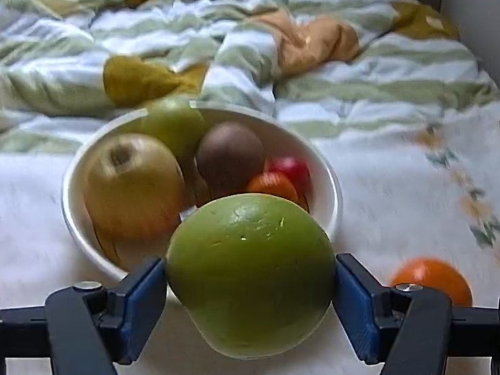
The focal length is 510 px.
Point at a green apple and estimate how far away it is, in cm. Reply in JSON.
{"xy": [250, 267], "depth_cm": 12.4}
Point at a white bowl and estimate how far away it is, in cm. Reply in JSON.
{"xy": [281, 142], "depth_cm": 41.3}
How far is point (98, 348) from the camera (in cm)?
7.9
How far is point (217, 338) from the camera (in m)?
0.130
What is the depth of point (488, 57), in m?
1.197
